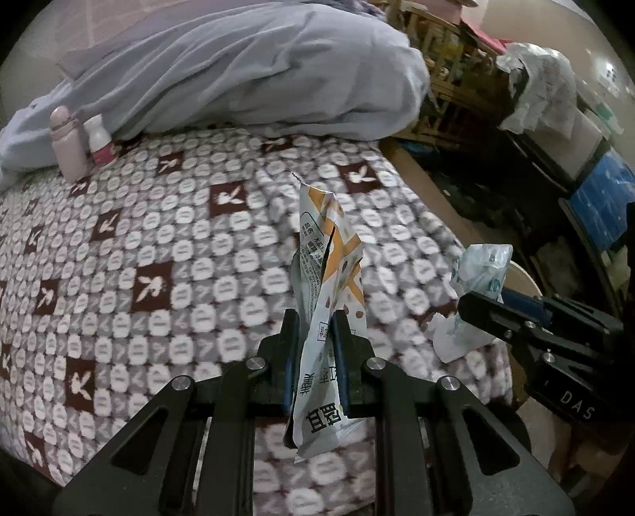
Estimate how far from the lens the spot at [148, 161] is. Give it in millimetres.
~326mm

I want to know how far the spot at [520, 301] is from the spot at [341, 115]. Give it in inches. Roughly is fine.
~13in

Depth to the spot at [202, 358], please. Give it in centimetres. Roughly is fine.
~18cm

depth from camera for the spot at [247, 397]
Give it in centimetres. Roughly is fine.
~6cm

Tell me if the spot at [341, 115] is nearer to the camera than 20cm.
No

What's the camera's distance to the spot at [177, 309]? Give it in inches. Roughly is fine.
~8in

